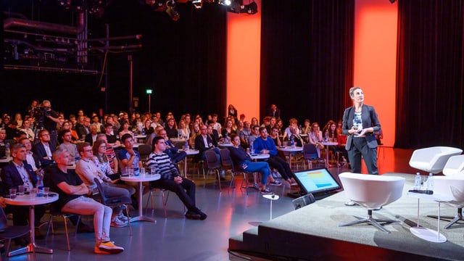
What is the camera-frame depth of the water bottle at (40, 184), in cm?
548.2
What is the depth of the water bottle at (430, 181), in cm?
515.2
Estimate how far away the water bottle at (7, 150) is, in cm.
801.6
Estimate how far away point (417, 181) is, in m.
5.154
